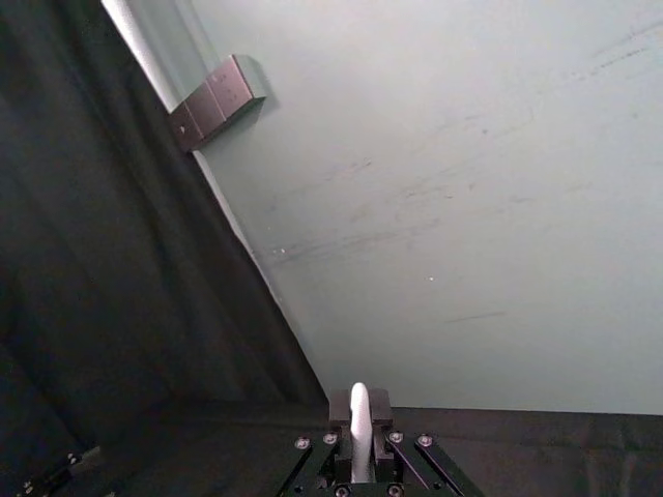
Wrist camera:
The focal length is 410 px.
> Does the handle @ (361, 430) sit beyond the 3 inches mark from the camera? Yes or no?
Yes
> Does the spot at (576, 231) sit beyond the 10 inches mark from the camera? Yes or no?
Yes
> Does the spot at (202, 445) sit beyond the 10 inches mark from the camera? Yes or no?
Yes
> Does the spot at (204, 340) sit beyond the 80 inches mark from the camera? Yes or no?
No
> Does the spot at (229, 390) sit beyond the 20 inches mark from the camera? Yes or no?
Yes
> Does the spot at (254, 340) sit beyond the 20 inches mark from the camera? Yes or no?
Yes
